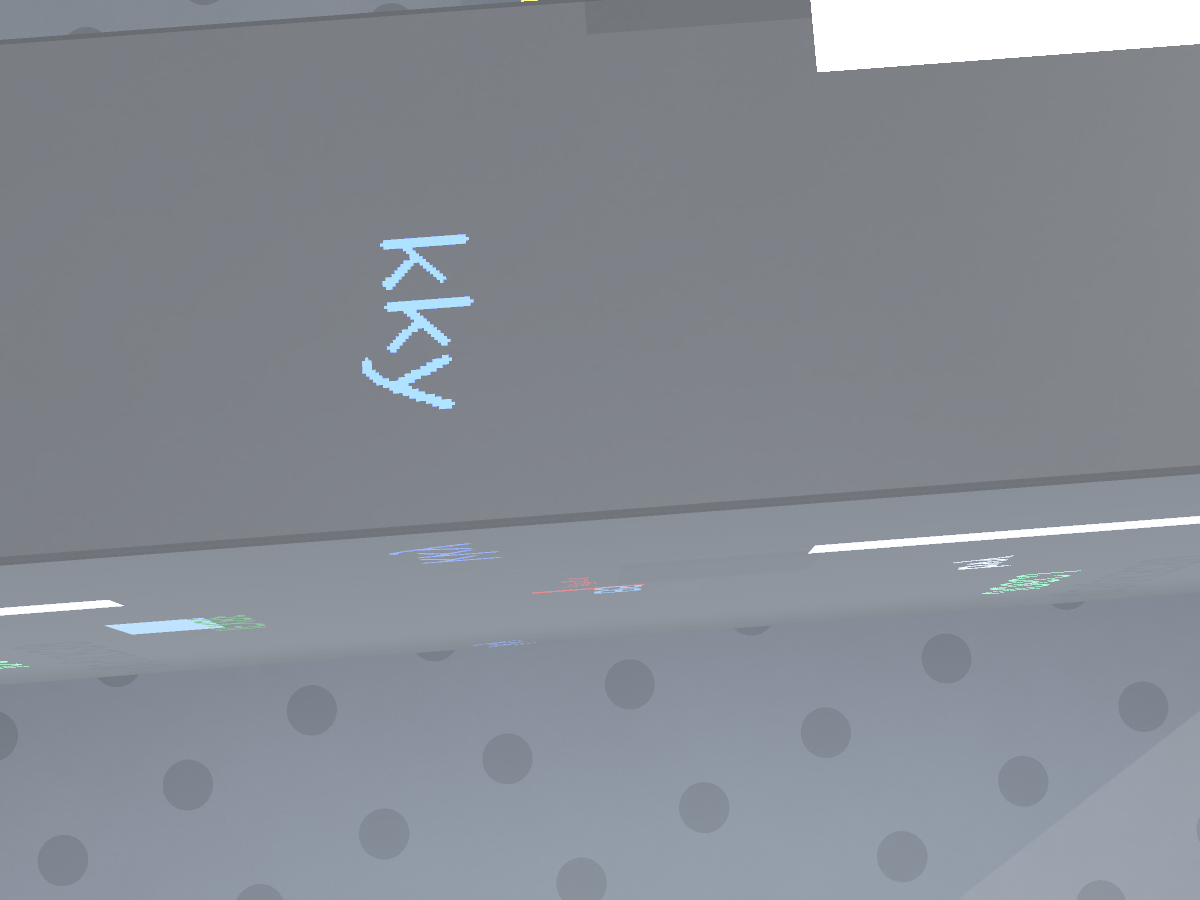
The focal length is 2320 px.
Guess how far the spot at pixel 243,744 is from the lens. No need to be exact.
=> 42cm
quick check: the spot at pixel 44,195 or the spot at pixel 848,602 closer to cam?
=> the spot at pixel 44,195
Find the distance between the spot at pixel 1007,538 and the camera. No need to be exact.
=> 29cm
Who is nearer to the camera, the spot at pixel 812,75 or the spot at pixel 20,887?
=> the spot at pixel 812,75
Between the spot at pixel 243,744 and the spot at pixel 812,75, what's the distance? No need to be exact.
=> 22cm
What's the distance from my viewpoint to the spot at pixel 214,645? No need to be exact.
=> 36cm
